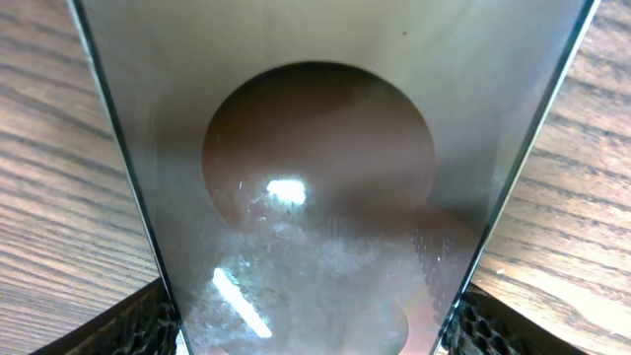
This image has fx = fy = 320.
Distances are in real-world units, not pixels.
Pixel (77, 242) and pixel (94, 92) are 4.9 centimetres apart.
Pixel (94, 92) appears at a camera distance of 6.8 centimetres.
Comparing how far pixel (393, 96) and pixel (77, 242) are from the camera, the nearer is pixel (393, 96).
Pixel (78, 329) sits 6.2 centimetres from the camera.
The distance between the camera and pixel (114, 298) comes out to 10.5 centimetres.
